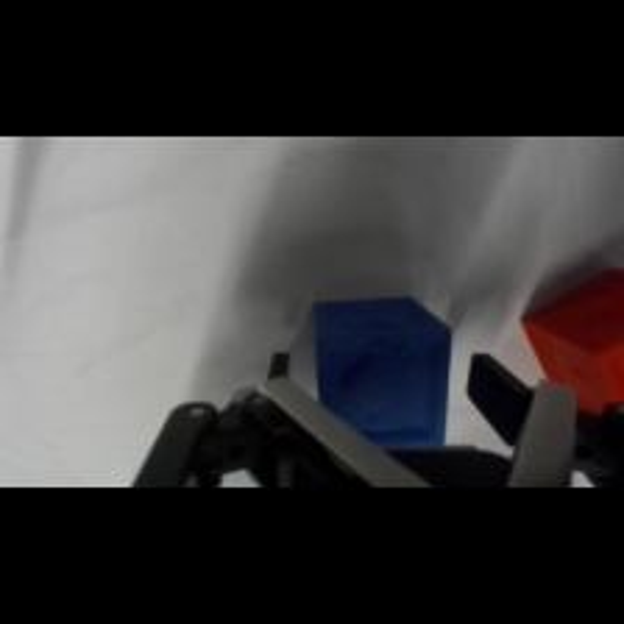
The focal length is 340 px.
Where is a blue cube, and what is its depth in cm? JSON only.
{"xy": [383, 366], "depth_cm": 14.0}
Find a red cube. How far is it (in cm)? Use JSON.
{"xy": [578, 338], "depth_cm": 15.2}
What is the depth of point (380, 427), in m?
0.147
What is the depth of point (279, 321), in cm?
18.5
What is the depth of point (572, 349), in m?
0.154
